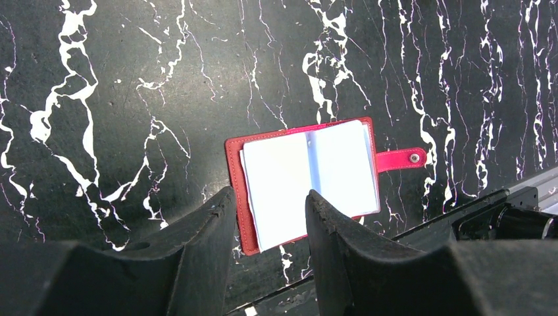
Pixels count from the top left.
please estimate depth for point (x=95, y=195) roughly 0.202m
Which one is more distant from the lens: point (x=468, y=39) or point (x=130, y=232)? point (x=468, y=39)
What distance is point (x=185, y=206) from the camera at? roughly 0.229m
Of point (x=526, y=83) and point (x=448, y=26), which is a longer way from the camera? point (x=526, y=83)
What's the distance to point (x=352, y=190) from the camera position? roughly 0.287m
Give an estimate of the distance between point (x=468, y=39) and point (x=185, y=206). roughly 0.401m
